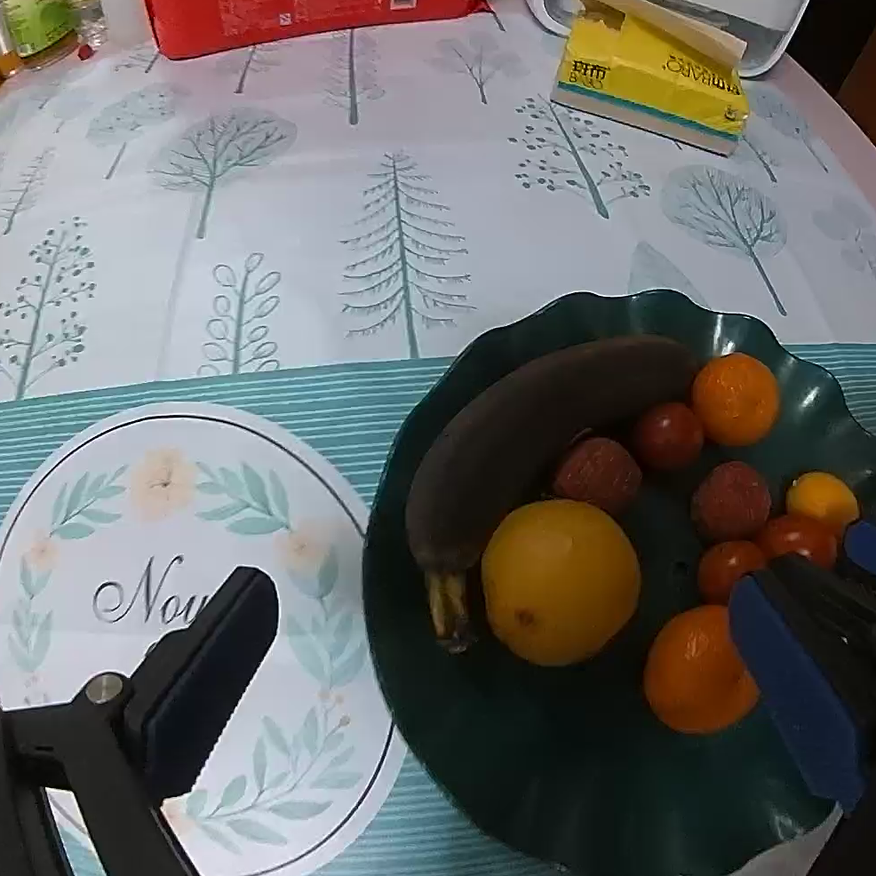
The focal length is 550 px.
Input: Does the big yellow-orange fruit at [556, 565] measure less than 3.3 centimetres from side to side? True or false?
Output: False.
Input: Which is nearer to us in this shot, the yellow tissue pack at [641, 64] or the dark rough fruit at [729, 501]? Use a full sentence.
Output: Of the yellow tissue pack at [641, 64] and the dark rough fruit at [729, 501], nearest the camera position is the dark rough fruit.
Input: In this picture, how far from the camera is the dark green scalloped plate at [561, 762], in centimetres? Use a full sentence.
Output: The dark green scalloped plate at [561, 762] appears at a camera distance of 16.1 centimetres.
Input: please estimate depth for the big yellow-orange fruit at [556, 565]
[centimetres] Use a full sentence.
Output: From where the picture was taken, the big yellow-orange fruit at [556, 565] is about 15.3 centimetres away.
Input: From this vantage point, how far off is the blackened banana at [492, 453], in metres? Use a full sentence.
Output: From the viewpoint of this photo, the blackened banana at [492, 453] is 0.180 metres away.
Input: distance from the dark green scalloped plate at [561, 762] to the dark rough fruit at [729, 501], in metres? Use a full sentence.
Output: The actual distance between the dark green scalloped plate at [561, 762] and the dark rough fruit at [729, 501] is close to 0.114 metres.
